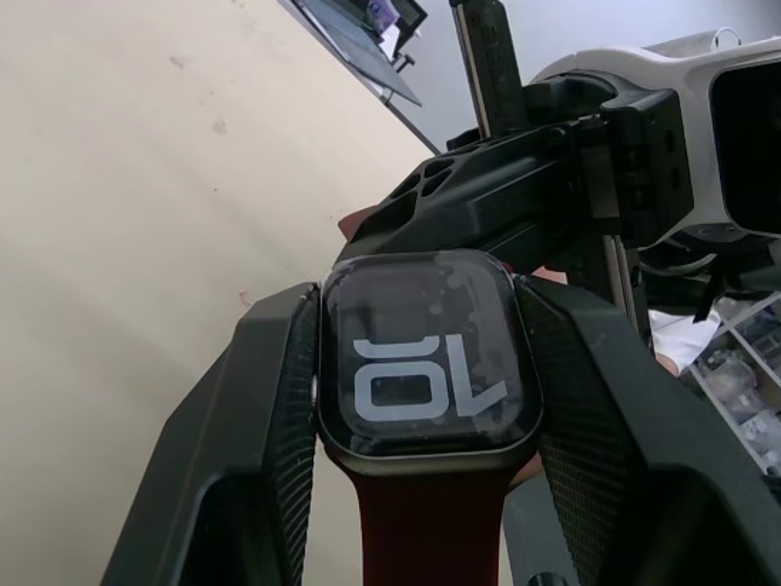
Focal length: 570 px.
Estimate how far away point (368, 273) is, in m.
0.098
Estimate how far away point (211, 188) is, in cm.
26.1
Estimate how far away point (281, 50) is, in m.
0.507
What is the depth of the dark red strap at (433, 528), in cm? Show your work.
True size ≈ 2.0 cm
Opposite edges: (363, 529), (499, 528)
Size in pixels = √((499 − 363)² + (529 − 528)²) = 136 px
Distance = focal length × true size / size in pixels = 570 × 2.0 / 136 = 8.4 cm
